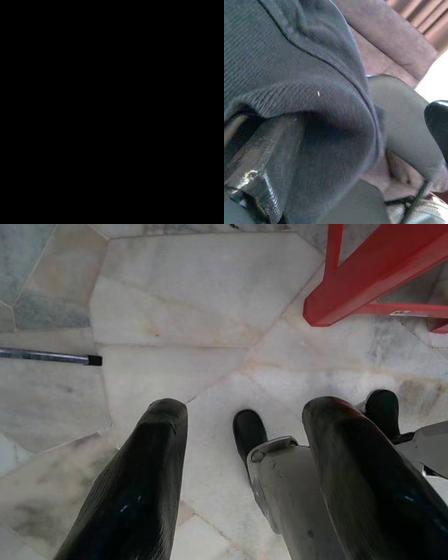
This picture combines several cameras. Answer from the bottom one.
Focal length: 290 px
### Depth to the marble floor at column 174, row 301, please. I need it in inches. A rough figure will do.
Approximately 25 in.

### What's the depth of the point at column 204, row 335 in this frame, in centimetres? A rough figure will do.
Approximately 64 cm.

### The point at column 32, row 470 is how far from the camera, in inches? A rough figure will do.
Approximately 25 in.

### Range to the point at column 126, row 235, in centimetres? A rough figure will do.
Approximately 63 cm.

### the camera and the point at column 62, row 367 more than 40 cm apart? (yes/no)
Yes.

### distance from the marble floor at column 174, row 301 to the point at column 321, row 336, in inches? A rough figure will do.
Approximately 13 in.

